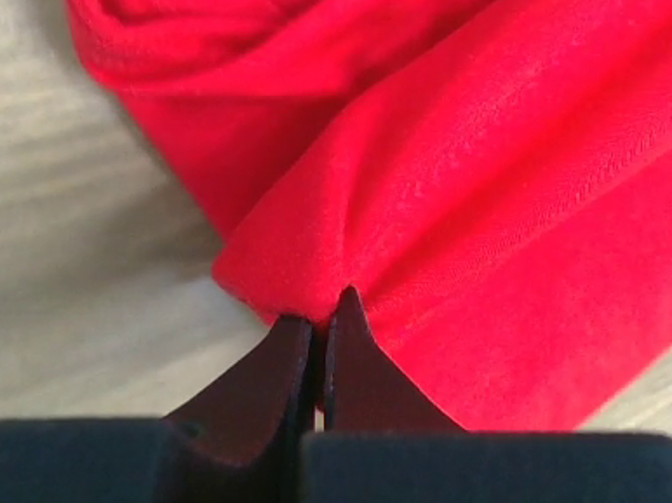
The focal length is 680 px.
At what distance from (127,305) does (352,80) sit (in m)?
0.079

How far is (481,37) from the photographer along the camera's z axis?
0.153 meters

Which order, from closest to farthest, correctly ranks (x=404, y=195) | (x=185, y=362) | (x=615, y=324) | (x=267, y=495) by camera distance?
(x=267, y=495) < (x=404, y=195) < (x=185, y=362) < (x=615, y=324)

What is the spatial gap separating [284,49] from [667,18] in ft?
0.310

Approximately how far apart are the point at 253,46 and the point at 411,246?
5.9cm

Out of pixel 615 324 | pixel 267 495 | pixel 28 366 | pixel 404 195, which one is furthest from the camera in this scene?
pixel 615 324

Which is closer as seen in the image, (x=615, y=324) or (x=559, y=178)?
(x=559, y=178)

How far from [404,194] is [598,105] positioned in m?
0.054

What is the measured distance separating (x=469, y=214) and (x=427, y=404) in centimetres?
8.1

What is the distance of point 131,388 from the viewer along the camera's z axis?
0.181m

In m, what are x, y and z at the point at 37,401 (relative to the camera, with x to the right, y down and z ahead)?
(-0.073, 0.037, 0.170)

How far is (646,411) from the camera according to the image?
1.017ft

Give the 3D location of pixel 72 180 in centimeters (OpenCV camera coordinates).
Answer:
(-6.0, -1.6, 15.6)

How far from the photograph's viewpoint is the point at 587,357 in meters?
0.223

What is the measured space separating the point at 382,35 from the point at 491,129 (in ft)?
0.133

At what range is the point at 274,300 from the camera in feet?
0.439

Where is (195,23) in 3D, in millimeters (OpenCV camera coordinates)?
(-31, -50, 148)

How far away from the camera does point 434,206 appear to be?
151mm

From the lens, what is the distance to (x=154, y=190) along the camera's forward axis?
0.543 ft

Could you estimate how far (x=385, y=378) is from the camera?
0.093 meters

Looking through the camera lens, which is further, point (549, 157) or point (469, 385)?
point (469, 385)

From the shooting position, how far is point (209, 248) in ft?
0.584

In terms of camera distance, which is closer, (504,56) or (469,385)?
(504,56)
